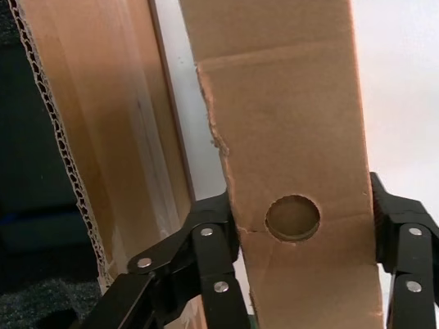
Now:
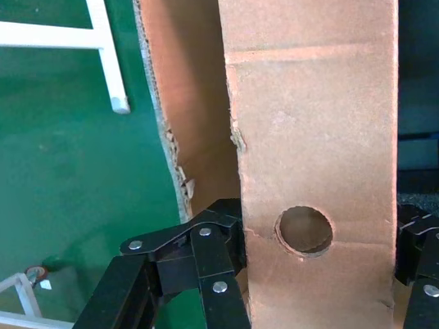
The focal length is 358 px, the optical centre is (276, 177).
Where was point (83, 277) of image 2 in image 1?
out of view
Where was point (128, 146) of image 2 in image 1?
out of view
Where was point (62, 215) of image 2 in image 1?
out of view
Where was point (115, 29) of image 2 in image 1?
out of view
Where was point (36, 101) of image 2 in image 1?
out of view
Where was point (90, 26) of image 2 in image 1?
out of view
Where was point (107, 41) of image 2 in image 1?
out of view
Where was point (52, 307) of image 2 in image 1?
out of view
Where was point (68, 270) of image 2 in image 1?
out of view
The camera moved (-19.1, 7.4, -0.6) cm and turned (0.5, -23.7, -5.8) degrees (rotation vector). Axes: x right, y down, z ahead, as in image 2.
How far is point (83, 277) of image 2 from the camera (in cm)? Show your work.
In image 1: out of view, so can't triangulate
Depth by eye: about 172.9 cm
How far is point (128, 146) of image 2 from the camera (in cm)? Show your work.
In image 1: out of view, so can't triangulate
Depth by eye: about 135.7 cm
